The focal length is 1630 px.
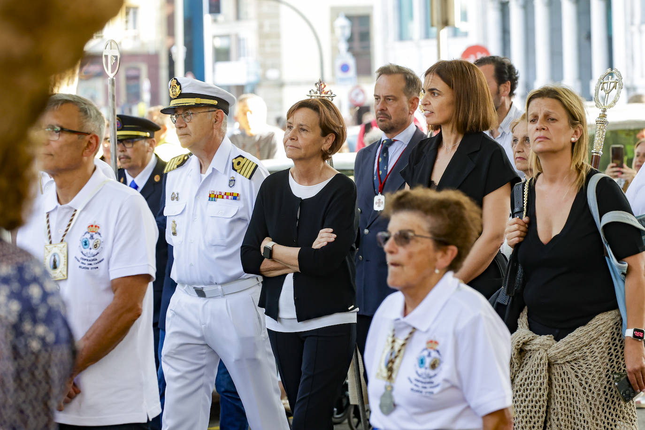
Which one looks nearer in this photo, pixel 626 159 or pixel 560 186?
pixel 560 186

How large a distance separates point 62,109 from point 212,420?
6.14 metres

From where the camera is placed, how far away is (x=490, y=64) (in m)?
11.7

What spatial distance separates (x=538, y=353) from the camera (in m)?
6.87

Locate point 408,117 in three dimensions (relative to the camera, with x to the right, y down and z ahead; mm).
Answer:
(533, -603, 10065)

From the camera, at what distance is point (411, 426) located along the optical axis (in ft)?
15.9

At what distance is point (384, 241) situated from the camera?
5.25 m

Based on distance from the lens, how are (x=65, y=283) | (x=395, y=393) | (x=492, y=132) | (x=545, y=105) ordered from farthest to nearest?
(x=492, y=132), (x=545, y=105), (x=65, y=283), (x=395, y=393)

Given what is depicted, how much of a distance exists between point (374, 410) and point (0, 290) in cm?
192

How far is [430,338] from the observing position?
4.88 meters

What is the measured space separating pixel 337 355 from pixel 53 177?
202cm

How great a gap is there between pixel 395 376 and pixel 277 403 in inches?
149

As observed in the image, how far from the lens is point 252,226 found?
27.5 ft

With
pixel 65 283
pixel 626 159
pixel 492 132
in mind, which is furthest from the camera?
pixel 626 159

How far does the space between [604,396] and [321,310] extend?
5.48ft

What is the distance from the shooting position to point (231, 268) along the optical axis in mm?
8675

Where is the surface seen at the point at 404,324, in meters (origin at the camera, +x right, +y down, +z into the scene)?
(0.25, 0.34, 4.99)

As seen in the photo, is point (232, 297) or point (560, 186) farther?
point (232, 297)

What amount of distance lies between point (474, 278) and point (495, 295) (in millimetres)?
178

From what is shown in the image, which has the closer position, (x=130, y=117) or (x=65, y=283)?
(x=65, y=283)

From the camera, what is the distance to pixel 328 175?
27.6ft

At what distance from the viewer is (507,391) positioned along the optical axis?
190 inches

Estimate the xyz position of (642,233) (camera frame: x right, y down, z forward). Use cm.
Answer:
(137, 8, 698)
